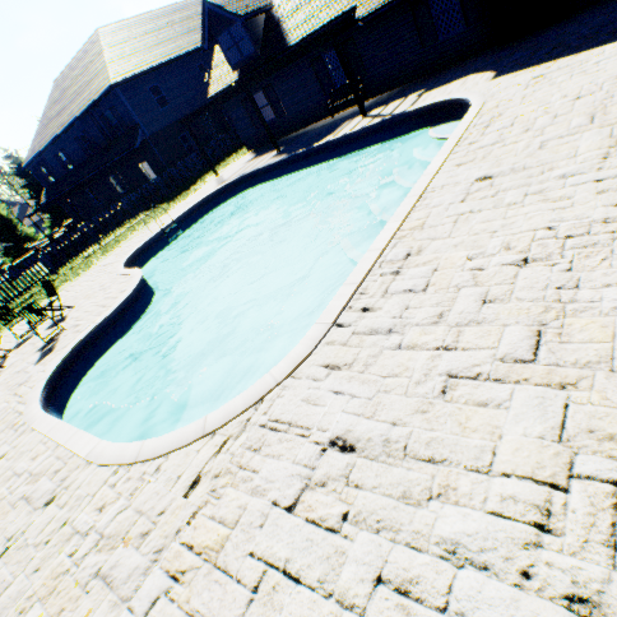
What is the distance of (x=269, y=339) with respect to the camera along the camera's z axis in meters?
10.9

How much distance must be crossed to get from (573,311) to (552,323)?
0.67ft

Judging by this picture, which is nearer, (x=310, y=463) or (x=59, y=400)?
(x=310, y=463)

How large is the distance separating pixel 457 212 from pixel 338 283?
18.6 feet

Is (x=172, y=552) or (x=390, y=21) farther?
(x=390, y=21)

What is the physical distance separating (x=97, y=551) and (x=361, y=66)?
1901 centimetres

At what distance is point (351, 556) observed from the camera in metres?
2.85

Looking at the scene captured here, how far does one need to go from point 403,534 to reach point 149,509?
2.69 m

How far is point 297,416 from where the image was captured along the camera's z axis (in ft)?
13.8

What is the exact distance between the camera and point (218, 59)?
2248 cm

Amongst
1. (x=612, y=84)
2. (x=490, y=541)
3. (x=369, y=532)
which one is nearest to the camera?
(x=490, y=541)

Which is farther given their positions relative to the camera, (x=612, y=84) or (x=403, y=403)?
(x=612, y=84)

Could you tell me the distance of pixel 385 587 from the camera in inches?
102

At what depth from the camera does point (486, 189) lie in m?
6.16

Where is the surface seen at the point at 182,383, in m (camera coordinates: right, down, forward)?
(-3.43, 2.03, 11.24)

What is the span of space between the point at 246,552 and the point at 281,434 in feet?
3.64

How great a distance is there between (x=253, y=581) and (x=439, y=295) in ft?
10.9

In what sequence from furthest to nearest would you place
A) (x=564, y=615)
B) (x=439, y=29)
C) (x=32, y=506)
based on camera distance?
(x=439, y=29)
(x=32, y=506)
(x=564, y=615)

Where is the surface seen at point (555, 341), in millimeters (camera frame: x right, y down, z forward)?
(2085, 272, 3424)

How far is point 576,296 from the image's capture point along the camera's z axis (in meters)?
3.69

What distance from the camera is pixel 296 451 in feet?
12.6

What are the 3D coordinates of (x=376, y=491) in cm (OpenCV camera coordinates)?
(52, 139, 313)

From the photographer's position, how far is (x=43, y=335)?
1205 centimetres
